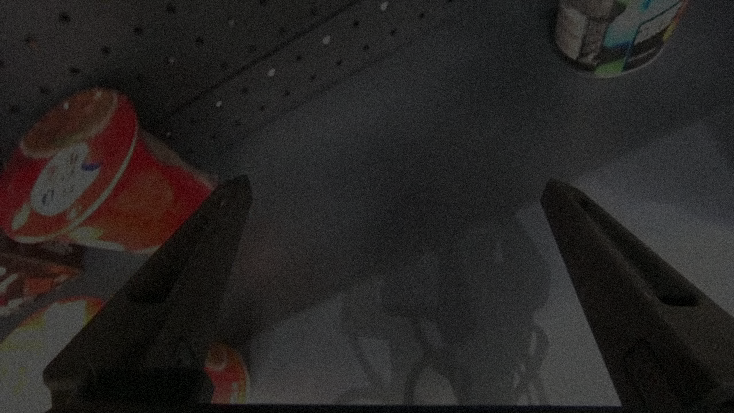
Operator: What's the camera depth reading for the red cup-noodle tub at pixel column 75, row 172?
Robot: 0.212 metres.
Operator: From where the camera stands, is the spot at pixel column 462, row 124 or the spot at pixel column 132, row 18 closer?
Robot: The spot at pixel column 132, row 18.
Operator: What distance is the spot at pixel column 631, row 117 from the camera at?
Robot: 0.243 metres.
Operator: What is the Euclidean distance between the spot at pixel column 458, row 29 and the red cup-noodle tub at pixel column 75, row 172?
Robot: 0.284 metres.
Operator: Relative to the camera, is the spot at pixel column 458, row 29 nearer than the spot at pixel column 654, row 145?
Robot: Nope.
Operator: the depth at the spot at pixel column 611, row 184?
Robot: 0.232 metres.
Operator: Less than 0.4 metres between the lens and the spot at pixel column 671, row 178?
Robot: Yep.
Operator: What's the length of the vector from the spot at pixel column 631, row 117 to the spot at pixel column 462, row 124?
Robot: 0.105 metres.
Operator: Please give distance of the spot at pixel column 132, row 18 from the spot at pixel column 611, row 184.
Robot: 0.293 metres.
